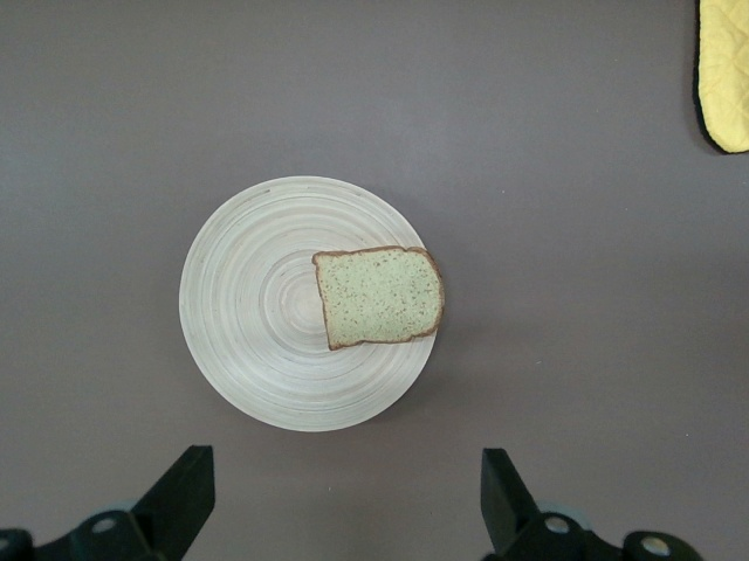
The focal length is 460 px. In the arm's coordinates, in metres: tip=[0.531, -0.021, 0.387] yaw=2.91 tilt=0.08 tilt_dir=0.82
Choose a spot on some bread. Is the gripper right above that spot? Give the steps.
Bread: pixel (380, 292)
Spot straight below the gripper: (381, 292)
Gap right in the picture ≈ -0.001 m
Gap up in the picture ≈ 0.000 m
Picture right, in the arm's axes = (cos(yaw), sin(yaw)) = (cos(2.91), sin(2.91)) = (-0.973, 0.230)
Picture up, in the arm's axes = (-sin(yaw), cos(yaw)) = (-0.230, -0.973)
Move = gap right · picture right + gap up · picture up = -0.001 · (-0.973, 0.230) + 0.000 · (-0.230, -0.973) = (0.001, 0.000) m
Target = tip + move = (0.531, -0.021) + (0.001, 0.000) = (0.532, -0.021) m
Distance to move = √(0.001² + 0.000²) = 0.001 m
Lined up (within 0.02 m)? 0.001 < 0.02, so yes
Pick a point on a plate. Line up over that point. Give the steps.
Plate: pixel (251, 304)
Spot straight below the gripper: (381, 292)
Gap right in the picture ≈ -0.159 m
Gap up in the picture ≈ -0.019 m
Picture right, in the arm's axes = (cos(yaw), sin(yaw)) = (cos(2.91), sin(2.91)) = (-0.973, 0.230)
Picture up, in the arm's axes = (-sin(yaw), cos(yaw)) = (-0.230, -0.973)
Move = gap right · picture right + gap up · picture up = -0.159 · (-0.973, 0.230) + (-0.019) · (-0.230, -0.973) = (0.159, -0.018) m
Target = tip + move = (0.531, -0.021) + (0.159, -0.018) = (0.690, -0.039) m
Distance to move = √(0.159² + (-0.018)²) = 0.160 m
Lined up before the move (within 0.02 m)? 0.160 ≥ 0.02, so no
